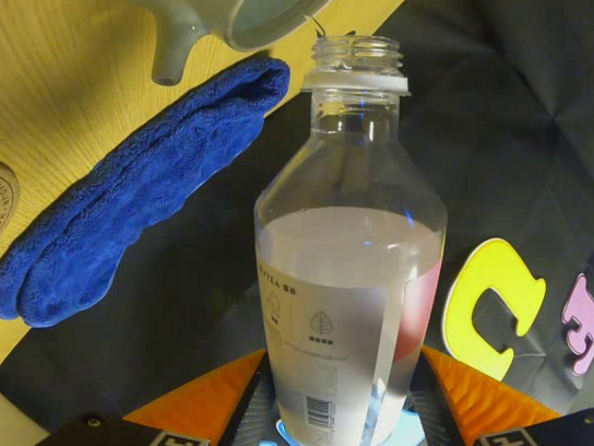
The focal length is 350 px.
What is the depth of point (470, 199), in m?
0.639
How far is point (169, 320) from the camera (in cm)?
43.1
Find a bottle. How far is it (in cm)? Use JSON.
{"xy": [349, 209], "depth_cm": 8.3}
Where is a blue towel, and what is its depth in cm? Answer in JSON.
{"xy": [54, 271], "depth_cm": 21.7}
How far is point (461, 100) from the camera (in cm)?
59.3
